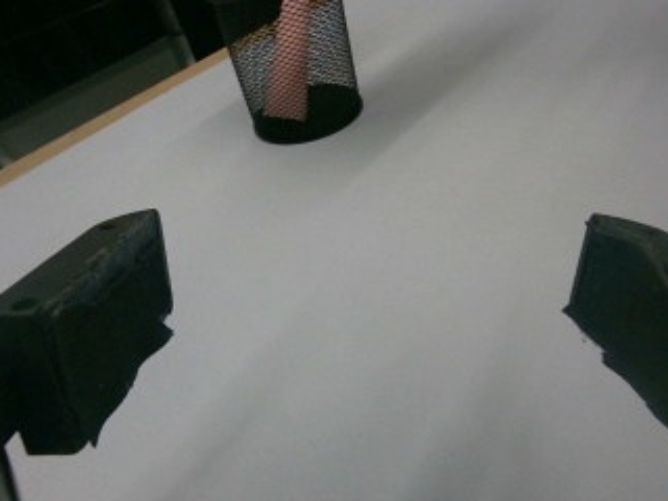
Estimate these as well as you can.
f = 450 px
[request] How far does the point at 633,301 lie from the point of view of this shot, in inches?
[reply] It's 3.1 in away.
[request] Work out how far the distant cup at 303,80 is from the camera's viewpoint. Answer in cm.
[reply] About 29.0 cm.
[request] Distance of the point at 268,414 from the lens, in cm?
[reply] Estimated at 16.5 cm.
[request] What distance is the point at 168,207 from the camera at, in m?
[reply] 0.290 m, roughly.
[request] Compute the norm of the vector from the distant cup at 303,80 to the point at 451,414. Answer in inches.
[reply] Straight line: 8.8 in.
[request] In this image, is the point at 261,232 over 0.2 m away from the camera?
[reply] yes
